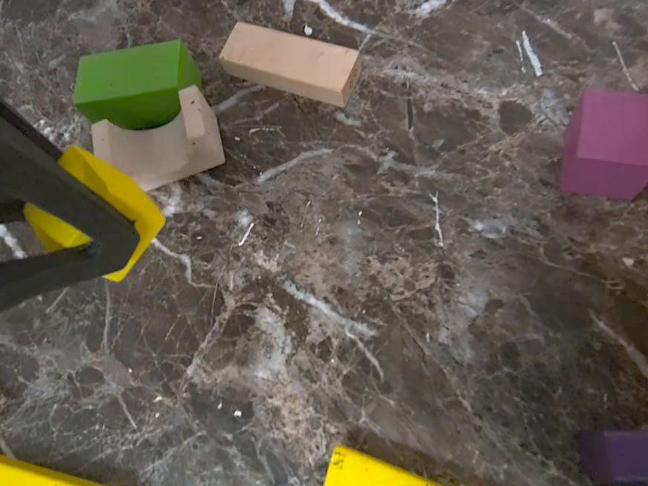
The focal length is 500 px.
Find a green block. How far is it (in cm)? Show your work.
Position in the image: (130, 84)
Edges: (73, 99), (201, 77)
Apparent size = √((201 - 73)² + (99 - 77)²) = 130 px
Physical size ≈ 6.8 cm
Distance from the camera = focal length · physical size / apparent size = 500 · 6.8 / 130 = 26.2 cm
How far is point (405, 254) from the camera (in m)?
0.232
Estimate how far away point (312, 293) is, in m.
0.236
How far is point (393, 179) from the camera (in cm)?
24.6
